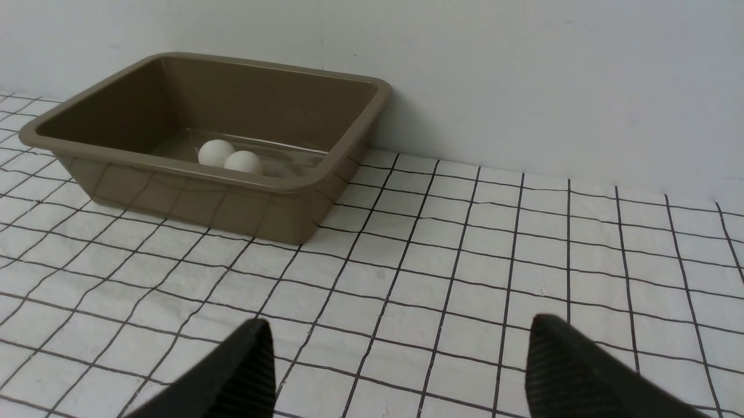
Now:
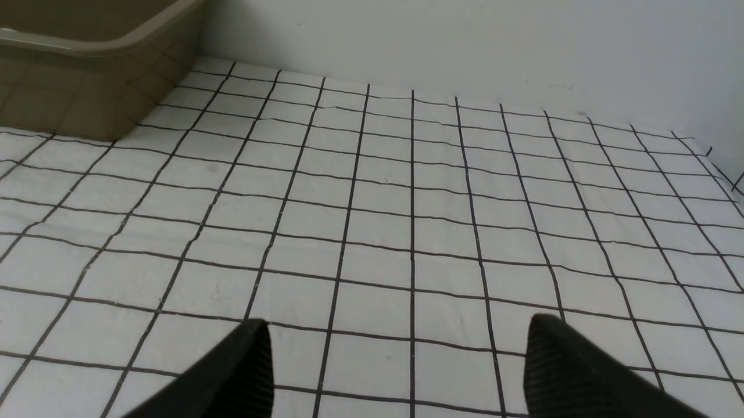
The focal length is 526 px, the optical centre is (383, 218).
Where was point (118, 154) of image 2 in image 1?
[303, 259]
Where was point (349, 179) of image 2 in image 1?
[503, 289]
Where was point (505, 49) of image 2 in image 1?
[674, 142]
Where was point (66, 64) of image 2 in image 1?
[270, 193]
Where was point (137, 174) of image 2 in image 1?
[319, 280]
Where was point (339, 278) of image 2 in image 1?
[496, 410]
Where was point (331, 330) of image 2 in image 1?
out of view
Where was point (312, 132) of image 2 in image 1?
[468, 232]
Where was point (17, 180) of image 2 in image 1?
[228, 286]
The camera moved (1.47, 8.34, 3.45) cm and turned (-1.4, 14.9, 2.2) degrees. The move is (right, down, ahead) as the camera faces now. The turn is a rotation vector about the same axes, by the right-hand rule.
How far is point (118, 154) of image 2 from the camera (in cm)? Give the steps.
Match in image 1: (303, 259)
Lens distortion: small
Without the rotation = (303, 259) rotated by (1.4, -14.9, -2.2) degrees = (156, 255)
Shift in y = 255 - 154 = 101 px
Pixels from centre = 255 - 218 = 37 px
Depth = (focal length * move down - pixels from centre * move ahead) / shift = (526 * 8.34 - 37 * 3.45) / 101 = (4386.84 - 127.65) / 101 = 4259.19 / 101 = 42.2 cm
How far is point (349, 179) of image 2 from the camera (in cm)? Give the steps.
Match in image 1: (503, 289)
Lens distortion: small
Without the rotation = (503, 289) rotated by (1.4, -14.9, -2.2) degrees = (366, 272)
Shift in y = 272 - 179 = 93 px
Pixels from centre = 272 - 218 = 54 px
Depth = (focal length * move down - pixels from centre * move ahead) / shift = (526 * 8.34 - 54 * 3.45) / 93 = (4386.84 - 186.3) / 93 = 4200.54 / 93 = 45.2 cm
